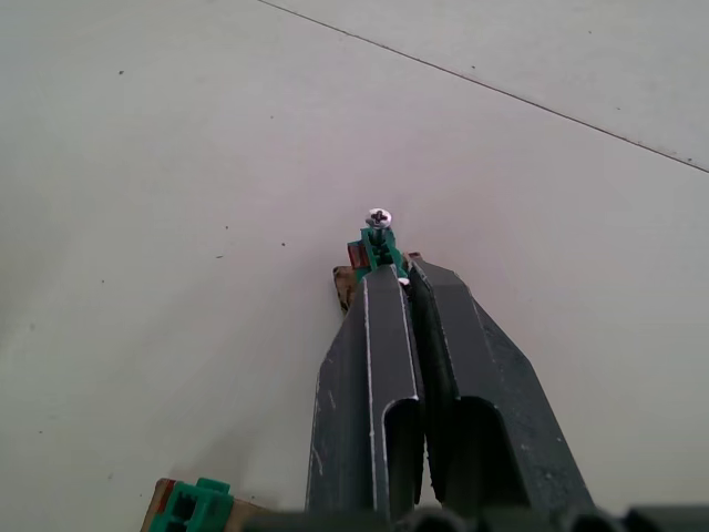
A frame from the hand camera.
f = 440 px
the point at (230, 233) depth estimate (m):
0.147
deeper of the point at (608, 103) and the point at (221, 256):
point at (608, 103)
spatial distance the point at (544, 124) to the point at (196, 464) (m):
0.165
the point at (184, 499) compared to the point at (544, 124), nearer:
point at (184, 499)
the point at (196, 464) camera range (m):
0.108
